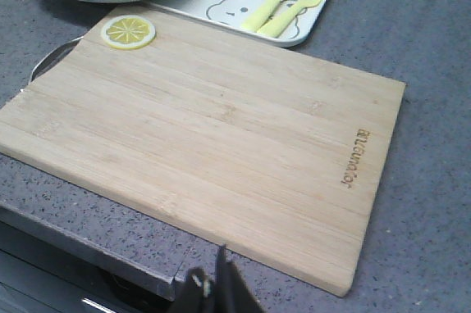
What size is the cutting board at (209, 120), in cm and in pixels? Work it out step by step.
Actual span ≈ 31.6 cm
Opposite edges: (63, 59), (375, 191)
Span in the image = sqrt((375 - 63)^2 + (191 - 59)^2) = 339 px
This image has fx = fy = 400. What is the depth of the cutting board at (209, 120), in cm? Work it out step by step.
Depth = focal length * actual span / span in the image = 400 * 31.6 / 339 = 37.3 cm
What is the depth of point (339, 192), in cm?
31.9
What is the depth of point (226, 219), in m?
0.304
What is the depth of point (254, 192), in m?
0.318
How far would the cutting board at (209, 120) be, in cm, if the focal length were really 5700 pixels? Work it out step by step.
Depth = focal length * actual span / span in the image = 5700 * 31.6 / 339 = 531.3 cm
